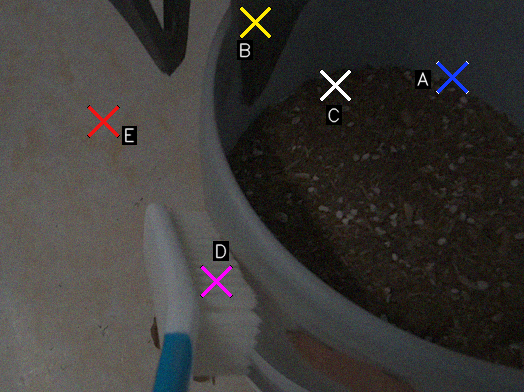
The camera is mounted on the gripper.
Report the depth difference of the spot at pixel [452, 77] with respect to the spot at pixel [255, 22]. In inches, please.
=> 4.5
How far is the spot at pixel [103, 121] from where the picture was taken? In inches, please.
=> 13.7
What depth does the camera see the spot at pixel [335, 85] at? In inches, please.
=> 9.8
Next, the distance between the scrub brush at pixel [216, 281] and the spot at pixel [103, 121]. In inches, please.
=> 11.2
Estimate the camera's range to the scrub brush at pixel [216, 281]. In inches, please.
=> 4.6
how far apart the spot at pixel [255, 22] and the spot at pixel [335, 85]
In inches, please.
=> 4.5
